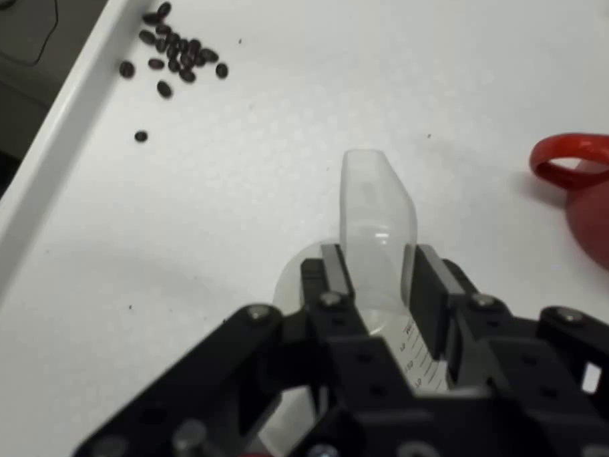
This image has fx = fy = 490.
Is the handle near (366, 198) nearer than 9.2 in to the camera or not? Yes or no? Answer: yes
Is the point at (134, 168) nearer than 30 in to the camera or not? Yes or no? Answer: yes
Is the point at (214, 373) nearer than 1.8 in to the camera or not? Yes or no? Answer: no
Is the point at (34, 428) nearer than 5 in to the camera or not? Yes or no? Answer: no
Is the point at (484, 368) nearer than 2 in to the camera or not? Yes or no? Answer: no
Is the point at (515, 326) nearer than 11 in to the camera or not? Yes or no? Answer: yes
